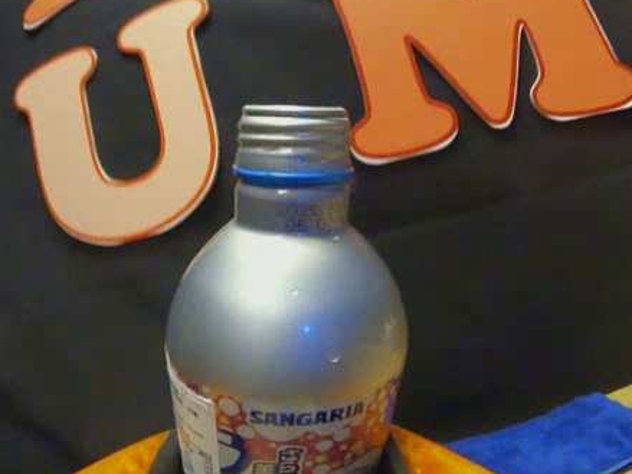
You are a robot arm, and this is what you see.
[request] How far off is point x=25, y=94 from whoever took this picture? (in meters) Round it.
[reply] 0.55 meters
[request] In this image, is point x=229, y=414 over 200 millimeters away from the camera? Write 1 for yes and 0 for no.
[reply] 0
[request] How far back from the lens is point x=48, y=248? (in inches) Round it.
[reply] 21 inches
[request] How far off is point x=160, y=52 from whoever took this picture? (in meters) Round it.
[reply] 0.51 meters
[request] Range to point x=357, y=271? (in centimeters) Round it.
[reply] 10 centimeters
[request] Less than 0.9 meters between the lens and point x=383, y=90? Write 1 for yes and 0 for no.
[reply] 1
